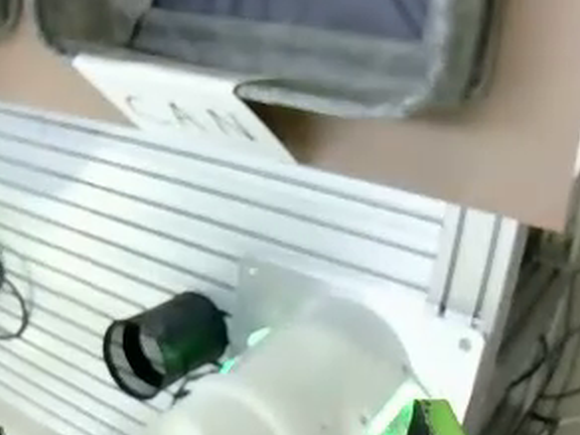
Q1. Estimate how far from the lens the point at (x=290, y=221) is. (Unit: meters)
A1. Roughly 0.655 meters from the viewpoint.

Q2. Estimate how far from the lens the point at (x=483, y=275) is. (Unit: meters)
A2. Roughly 0.574 meters from the viewpoint.

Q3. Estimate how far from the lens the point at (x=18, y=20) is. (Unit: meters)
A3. Roughly 0.585 meters from the viewpoint.

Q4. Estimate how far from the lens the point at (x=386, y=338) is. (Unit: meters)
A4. Roughly 0.603 meters from the viewpoint.

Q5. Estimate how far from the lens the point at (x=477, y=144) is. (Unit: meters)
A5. Roughly 0.410 meters from the viewpoint.

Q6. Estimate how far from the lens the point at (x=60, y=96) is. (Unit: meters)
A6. Roughly 0.579 meters from the viewpoint.

